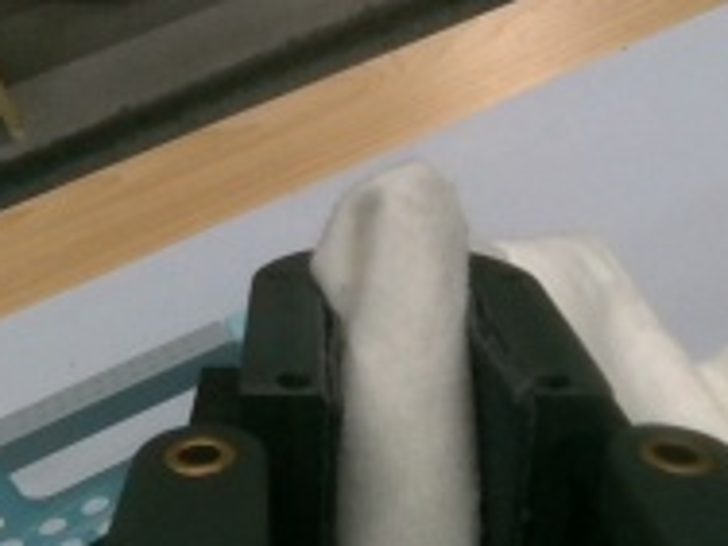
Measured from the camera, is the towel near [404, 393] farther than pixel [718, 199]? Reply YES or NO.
NO

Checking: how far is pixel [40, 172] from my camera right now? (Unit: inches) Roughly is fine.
54

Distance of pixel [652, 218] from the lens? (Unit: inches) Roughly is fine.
15

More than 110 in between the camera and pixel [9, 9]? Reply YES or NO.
NO

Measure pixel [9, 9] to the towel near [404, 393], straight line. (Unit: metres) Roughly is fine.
1.85

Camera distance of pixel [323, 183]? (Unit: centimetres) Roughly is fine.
42

